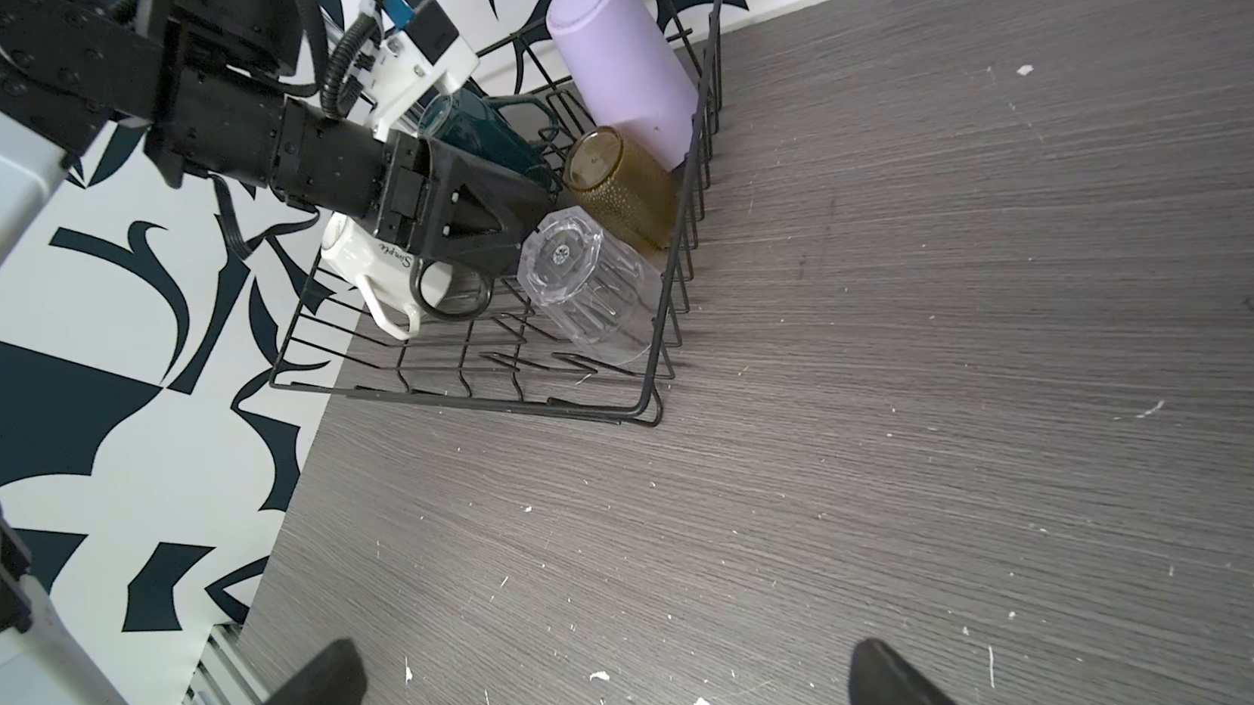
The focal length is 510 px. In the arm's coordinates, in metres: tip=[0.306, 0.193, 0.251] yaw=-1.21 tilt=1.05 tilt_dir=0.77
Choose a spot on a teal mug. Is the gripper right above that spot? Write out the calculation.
Teal mug: at (461, 117)
Where the gripper would land: (879, 651)
Offset right in the picture: about -0.220 m
Offset up in the picture: about 0.373 m
Picture right, in the arm's axes = (cos(yaw), sin(yaw)) = (cos(-1.21), sin(-1.21)) = (0.353, -0.936)
Picture up, in the arm's axes = (-sin(yaw), cos(yaw)) = (0.936, 0.353)
Move = offset right * picture right + offset up * picture up = -0.220 * (0.353, -0.936) + 0.373 * (0.936, 0.353) = (0.271, 0.338) m
Target = tip + move = (0.306, 0.193) + (0.271, 0.338) = (0.577, 0.531) m
Length of the move = sqrt(0.271^2 + 0.338^2) = 0.433 m
Lined up (within 0.02 m)? 0.433 >= 0.02, so no
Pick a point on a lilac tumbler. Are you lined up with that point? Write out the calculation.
Lilac tumbler: at (628, 73)
Where the gripper would land: (879, 651)
Offset right in the picture: about -0.070 m
Offset up in the picture: about 0.338 m
Picture right, in the arm's axes = (cos(yaw), sin(yaw)) = (cos(-1.21), sin(-1.21)) = (0.353, -0.936)
Picture up, in the arm's axes = (-sin(yaw), cos(yaw)) = (0.936, 0.353)
Move = offset right * picture right + offset up * picture up = -0.070 * (0.353, -0.936) + 0.338 * (0.936, 0.353) = (0.292, 0.185) m
Target = tip + move = (0.306, 0.193) + (0.292, 0.185) = (0.598, 0.378) m
Length of the move = sqrt(0.292^2 + 0.185^2) = 0.346 m
Lined up (within 0.02 m)? 0.346 >= 0.02, so no
